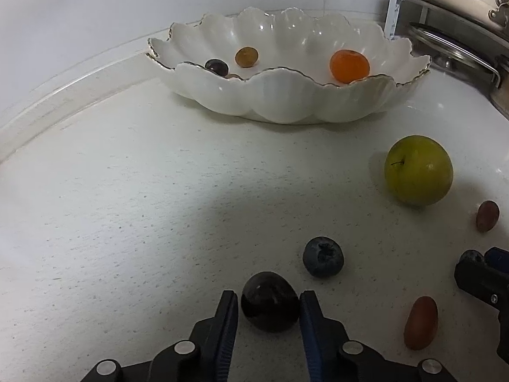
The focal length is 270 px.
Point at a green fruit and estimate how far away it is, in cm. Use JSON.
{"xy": [418, 170], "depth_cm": 14.0}
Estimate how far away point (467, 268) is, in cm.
12.2
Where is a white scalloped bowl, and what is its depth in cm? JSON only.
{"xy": [291, 86], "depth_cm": 14.3}
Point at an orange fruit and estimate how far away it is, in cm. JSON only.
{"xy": [348, 66], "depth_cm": 23.7}
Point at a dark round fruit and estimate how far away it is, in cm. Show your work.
Pixel: (269, 302)
Edge pixels: (247, 280), (292, 325)
Span in the image = √((292 − 247)² + (325 − 280)²) = 64 px
Real span ≈ 2.9 cm
Depth = focal length × real span ÷ span in the image = 270 × 2.9 ÷ 64 = 12.2 cm
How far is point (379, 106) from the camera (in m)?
0.179
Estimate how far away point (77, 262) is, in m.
0.144
